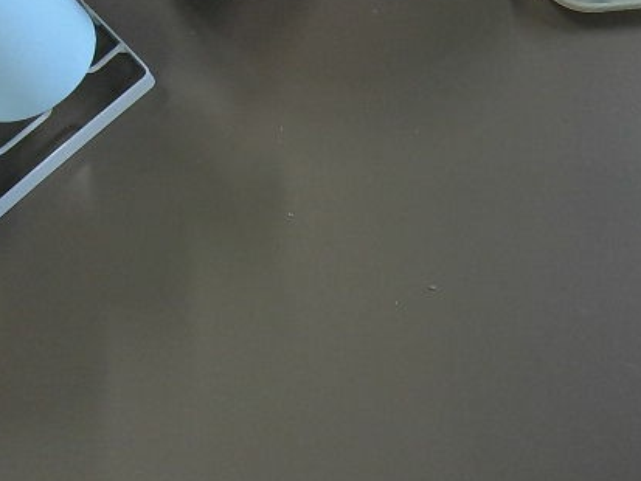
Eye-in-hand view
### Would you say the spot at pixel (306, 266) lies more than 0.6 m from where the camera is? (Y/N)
N

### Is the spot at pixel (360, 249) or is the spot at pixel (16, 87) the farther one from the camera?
the spot at pixel (360, 249)

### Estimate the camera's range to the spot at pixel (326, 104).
approximately 0.431 m

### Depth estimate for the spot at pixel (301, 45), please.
approximately 0.440 m

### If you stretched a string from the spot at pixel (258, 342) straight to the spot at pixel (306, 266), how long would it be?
approximately 0.050 m

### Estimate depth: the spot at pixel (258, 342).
approximately 0.404 m

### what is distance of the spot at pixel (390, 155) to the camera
approximately 0.422 m

